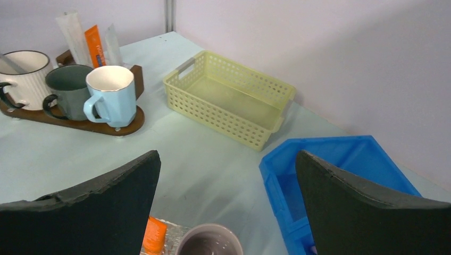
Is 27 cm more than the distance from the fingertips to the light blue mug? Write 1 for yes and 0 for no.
0
